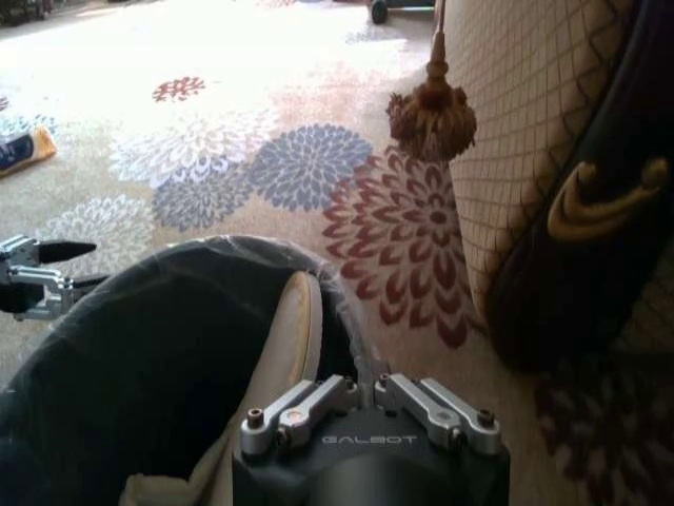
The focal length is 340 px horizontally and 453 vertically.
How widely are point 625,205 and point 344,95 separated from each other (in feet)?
3.351

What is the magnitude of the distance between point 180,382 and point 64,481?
0.076m

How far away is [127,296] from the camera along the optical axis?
0.766 feet

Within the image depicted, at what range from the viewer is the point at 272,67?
4.892 feet

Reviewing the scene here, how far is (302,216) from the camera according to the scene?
2.824 ft

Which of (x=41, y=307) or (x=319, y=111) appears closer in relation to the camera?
(x=41, y=307)

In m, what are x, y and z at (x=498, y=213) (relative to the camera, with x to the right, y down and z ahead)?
(0.228, -0.052, 0.495)

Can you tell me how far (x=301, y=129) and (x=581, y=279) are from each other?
88.7cm

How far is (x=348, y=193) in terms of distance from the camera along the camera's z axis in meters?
0.907

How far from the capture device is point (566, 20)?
0.382 meters

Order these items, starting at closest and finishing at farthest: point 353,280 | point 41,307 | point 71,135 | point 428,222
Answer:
point 41,307, point 353,280, point 428,222, point 71,135

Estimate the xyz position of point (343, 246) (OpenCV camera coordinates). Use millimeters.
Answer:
(7, -26, 788)

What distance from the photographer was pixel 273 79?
1402mm

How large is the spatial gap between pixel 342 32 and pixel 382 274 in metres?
1.347

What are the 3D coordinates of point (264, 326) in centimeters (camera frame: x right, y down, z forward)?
(-5.5, 3.5, 25.0)

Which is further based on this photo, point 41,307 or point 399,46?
point 399,46

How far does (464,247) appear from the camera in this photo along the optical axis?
60.5 centimetres

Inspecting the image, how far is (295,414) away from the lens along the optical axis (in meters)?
0.126

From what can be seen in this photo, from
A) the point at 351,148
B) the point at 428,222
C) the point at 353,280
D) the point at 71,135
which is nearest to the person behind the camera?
the point at 353,280

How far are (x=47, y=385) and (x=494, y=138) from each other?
1.917 ft

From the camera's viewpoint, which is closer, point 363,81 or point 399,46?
point 363,81

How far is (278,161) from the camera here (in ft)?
3.359

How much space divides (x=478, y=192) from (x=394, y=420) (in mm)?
505
